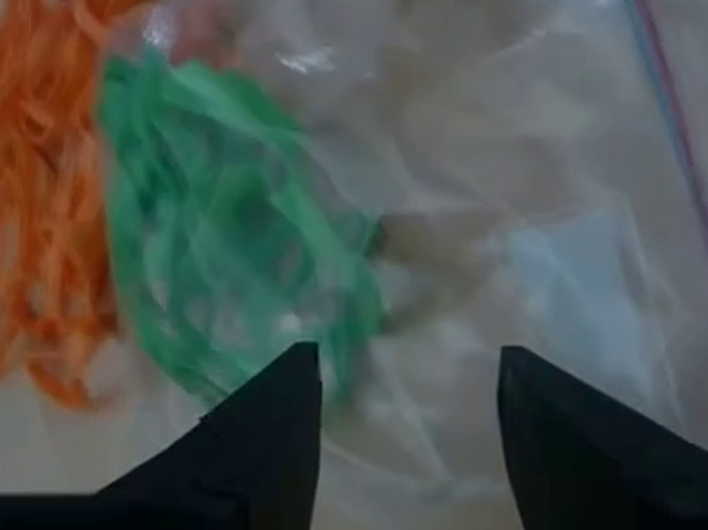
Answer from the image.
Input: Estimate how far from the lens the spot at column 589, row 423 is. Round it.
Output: 7 cm
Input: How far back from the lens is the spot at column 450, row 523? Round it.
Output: 14 cm
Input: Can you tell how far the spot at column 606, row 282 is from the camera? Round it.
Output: 13 cm
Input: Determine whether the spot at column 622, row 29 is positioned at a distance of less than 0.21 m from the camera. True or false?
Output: true
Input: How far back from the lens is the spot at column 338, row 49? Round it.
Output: 18 cm
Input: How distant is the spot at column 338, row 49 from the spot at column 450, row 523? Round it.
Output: 13 cm
